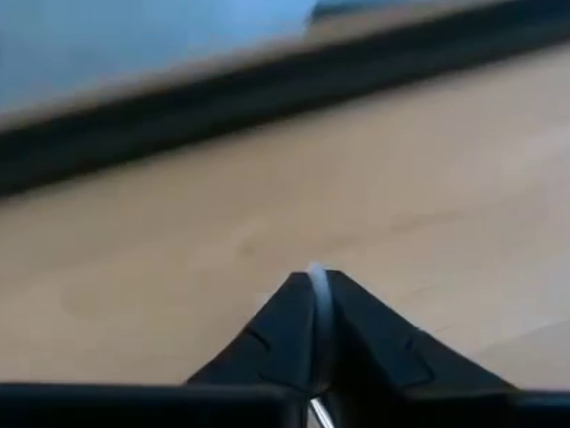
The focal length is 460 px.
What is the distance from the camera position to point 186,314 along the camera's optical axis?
0.154 m

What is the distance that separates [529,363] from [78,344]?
0.507 feet

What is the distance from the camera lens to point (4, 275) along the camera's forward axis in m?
0.151

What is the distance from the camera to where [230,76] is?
0.560ft

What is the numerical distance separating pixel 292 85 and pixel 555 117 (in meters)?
0.109

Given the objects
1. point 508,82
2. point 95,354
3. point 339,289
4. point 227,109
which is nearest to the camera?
point 339,289

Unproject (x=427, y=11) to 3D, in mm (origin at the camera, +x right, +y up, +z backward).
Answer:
(57, 81, -185)

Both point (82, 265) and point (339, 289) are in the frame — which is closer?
point (339, 289)

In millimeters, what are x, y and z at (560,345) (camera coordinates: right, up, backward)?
(97, -46, -165)

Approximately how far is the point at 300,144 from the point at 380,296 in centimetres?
6.4

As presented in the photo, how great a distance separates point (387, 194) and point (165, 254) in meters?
0.085

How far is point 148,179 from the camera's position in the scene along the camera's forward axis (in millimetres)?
166

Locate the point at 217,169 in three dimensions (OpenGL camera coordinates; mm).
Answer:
(-25, 17, -170)

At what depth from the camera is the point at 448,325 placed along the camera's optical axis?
0.534 feet

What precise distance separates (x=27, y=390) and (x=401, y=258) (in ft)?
0.480

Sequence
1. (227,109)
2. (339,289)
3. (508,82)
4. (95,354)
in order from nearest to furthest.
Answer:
(339,289)
(95,354)
(227,109)
(508,82)

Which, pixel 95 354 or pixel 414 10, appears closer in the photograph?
pixel 95 354

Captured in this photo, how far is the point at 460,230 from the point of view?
173 mm

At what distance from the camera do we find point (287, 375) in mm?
61

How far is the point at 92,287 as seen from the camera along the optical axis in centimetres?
15.3

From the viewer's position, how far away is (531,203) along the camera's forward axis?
179 mm

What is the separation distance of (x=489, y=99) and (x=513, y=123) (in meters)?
0.013

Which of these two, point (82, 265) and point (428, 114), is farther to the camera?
point (428, 114)
